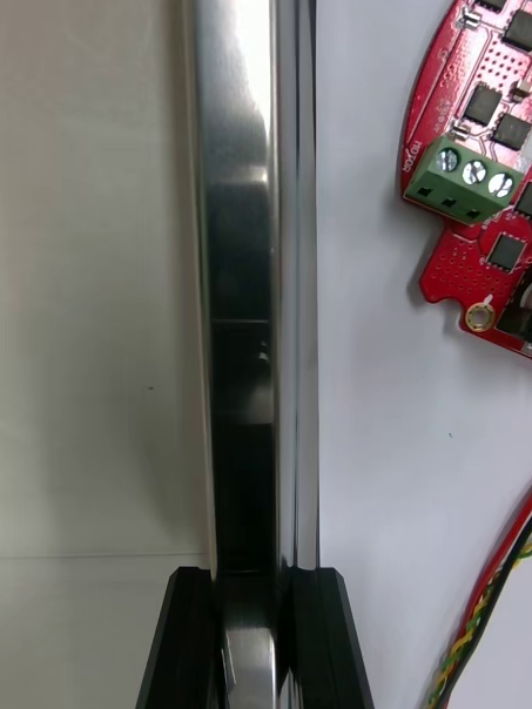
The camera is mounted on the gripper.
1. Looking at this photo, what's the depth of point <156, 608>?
12.1 cm
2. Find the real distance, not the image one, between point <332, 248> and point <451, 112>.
3.6 cm
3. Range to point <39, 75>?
8.5 cm
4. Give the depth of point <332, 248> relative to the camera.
10.0 cm
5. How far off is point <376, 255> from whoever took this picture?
10.2 cm
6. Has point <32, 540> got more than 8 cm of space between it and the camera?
yes
